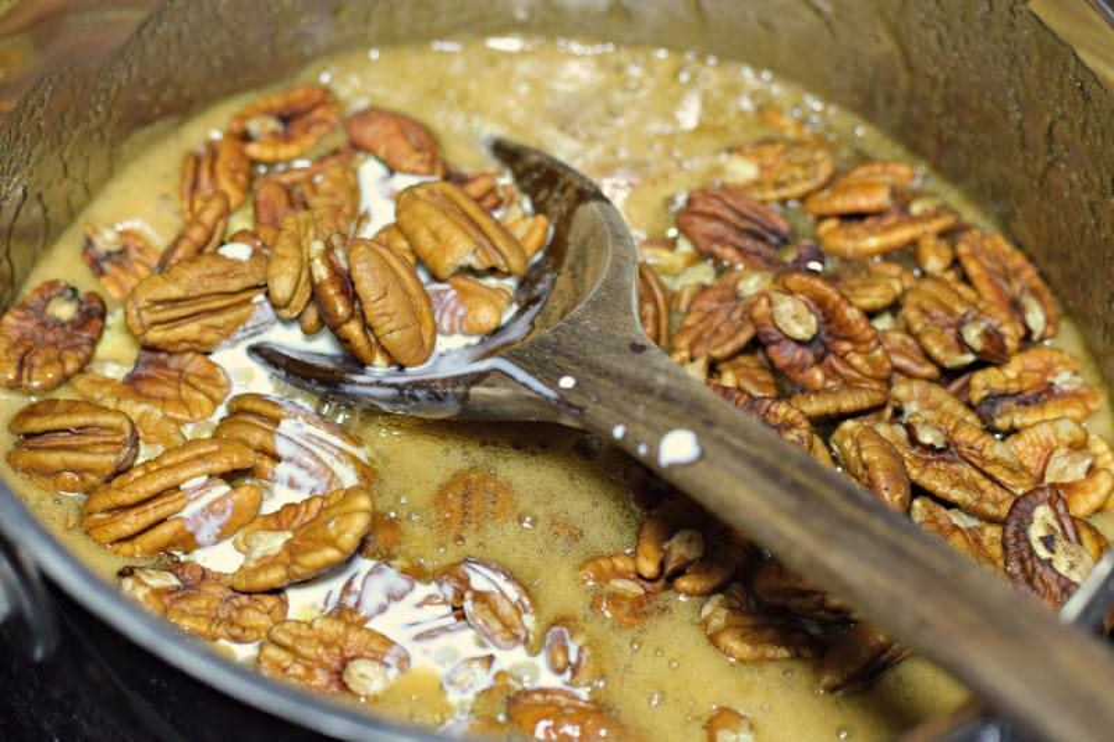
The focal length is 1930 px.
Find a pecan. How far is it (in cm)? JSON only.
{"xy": [173, 500], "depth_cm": 33.5}
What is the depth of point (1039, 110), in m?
0.38
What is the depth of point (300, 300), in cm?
35.5
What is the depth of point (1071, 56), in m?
0.37
